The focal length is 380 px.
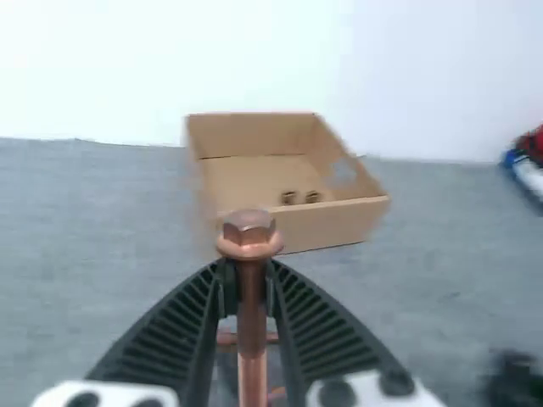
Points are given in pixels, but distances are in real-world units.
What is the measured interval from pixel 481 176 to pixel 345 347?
2.134 ft

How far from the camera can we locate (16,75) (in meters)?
0.429

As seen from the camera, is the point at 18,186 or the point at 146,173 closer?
the point at 18,186

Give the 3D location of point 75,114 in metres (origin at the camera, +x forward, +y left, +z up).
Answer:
(0.471, 0.238, 0.109)

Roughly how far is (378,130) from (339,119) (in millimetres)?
70

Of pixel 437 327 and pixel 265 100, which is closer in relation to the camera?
pixel 437 327

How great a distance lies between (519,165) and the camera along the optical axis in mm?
638

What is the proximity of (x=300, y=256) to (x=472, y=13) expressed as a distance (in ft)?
1.251

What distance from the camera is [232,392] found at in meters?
0.294

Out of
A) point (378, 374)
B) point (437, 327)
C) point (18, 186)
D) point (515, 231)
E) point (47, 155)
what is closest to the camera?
point (378, 374)

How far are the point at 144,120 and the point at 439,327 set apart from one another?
41.7 centimetres

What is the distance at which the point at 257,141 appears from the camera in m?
0.533

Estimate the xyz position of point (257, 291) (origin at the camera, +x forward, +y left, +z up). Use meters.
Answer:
(0.121, 0.004, -0.028)

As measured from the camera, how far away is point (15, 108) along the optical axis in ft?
1.484

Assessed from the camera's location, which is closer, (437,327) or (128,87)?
(437,327)

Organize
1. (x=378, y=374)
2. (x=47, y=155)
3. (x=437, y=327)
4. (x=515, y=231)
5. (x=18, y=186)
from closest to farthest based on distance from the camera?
(x=378, y=374)
(x=437, y=327)
(x=18, y=186)
(x=47, y=155)
(x=515, y=231)

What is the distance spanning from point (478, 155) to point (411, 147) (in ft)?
0.450

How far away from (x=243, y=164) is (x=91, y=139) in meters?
0.198

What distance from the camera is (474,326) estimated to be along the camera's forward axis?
0.392 metres

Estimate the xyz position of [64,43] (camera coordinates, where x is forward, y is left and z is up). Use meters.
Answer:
(0.418, 0.224, 0.174)

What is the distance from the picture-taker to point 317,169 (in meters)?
0.546

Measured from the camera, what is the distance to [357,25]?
1.540 feet

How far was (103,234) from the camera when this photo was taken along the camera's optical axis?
0.385 metres
